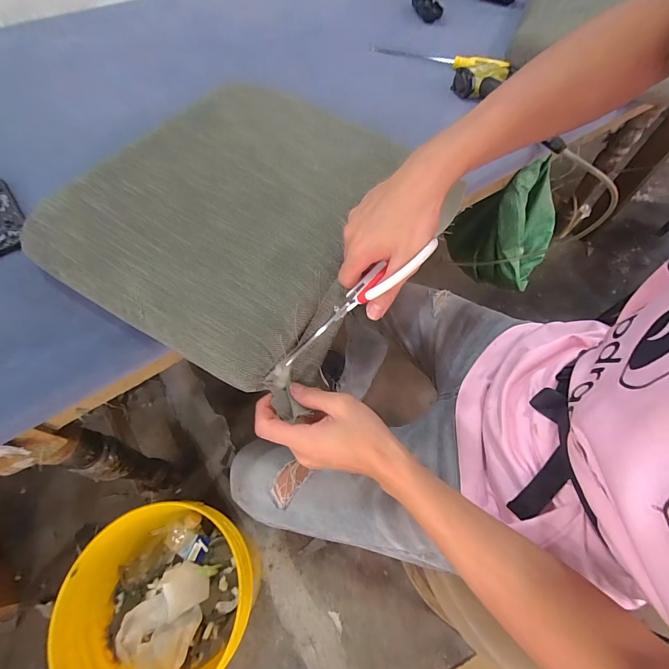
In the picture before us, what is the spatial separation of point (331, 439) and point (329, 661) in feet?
2.75

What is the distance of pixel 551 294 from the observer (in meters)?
1.40

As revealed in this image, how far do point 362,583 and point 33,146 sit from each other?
125.4 cm

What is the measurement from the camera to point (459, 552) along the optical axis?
0.30 m

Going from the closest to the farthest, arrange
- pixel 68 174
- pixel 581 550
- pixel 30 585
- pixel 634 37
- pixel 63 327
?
pixel 634 37, pixel 581 550, pixel 63 327, pixel 68 174, pixel 30 585

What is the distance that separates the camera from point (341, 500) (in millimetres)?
449

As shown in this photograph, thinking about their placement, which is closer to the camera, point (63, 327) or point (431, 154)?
point (431, 154)

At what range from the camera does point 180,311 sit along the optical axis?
36.4 centimetres

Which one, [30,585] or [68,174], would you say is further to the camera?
[30,585]

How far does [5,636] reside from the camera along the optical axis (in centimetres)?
84.2

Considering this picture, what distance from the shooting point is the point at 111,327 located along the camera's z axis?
42.3 centimetres

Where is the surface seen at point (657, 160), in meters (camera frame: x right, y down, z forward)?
(1.117, -0.601, 1.208)

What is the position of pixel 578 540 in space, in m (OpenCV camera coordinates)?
(0.227, 0.192, 0.325)

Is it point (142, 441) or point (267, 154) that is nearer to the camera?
point (267, 154)

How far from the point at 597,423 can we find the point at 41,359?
55.0cm

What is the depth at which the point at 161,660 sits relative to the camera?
67.3cm

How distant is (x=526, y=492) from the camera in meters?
0.36

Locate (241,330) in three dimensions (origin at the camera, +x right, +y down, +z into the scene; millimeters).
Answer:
(-95, -4, 355)

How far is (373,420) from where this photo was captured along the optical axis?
34.8 centimetres

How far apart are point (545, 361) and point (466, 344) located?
0.13 metres

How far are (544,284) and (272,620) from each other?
1.45 m

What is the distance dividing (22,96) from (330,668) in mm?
1434

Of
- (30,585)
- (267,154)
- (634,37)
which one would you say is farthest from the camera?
(30,585)
